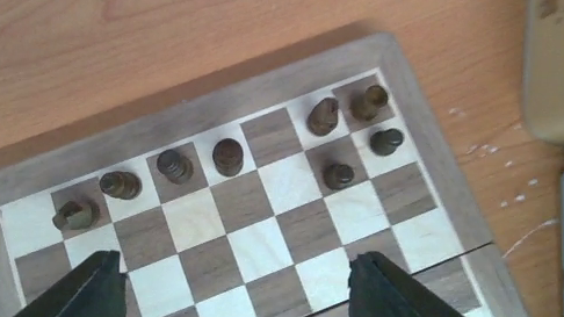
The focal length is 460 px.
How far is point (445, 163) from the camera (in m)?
0.274
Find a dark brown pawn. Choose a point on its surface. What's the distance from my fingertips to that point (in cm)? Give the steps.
Where the fingertips would meet: pixel (238, 281), depth ≈ 9.5 cm
Dark brown pawn: pixel (229, 151), depth ≈ 23.3 cm
Forward = object depth - fingertip depth = 23.3 - 9.5 = 13.8 cm
Right of the fingertips ≈ -0.3 cm
Down from the fingertips ≈ -1.6 cm
Total distance = √(forward² + right² + down²) = √(13.8² + (-0.3)² + (-1.6)²) = 13.9 cm
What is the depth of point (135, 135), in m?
0.281
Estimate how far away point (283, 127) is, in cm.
28.1
